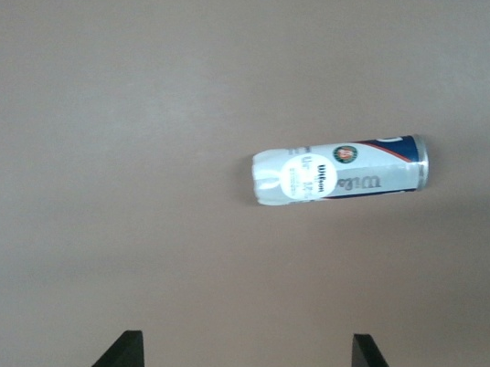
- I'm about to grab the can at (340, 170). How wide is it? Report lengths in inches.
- 3 in
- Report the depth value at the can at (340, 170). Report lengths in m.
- 0.44 m.
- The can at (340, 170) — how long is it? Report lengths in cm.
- It comes to about 26 cm.
